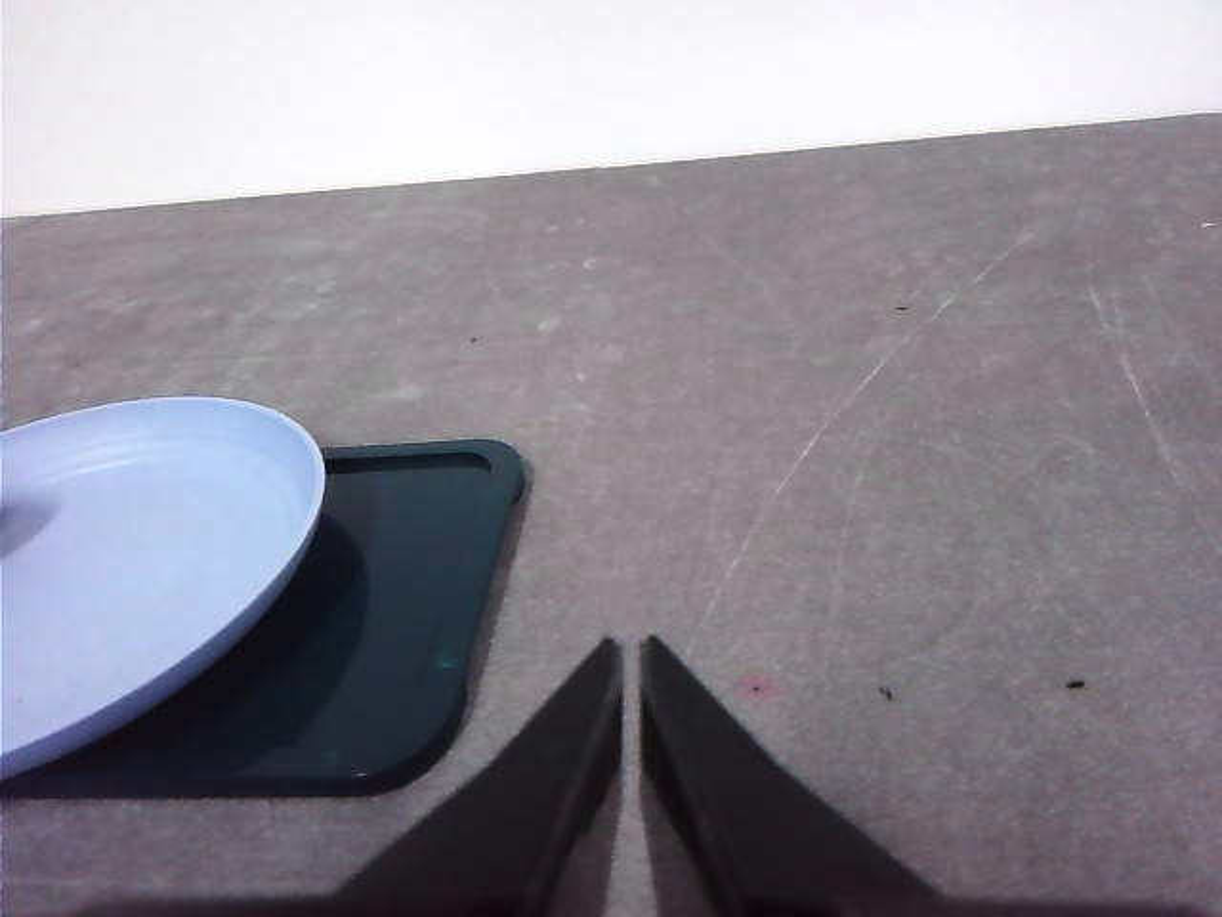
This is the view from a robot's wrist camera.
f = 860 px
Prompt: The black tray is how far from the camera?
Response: 271 millimetres

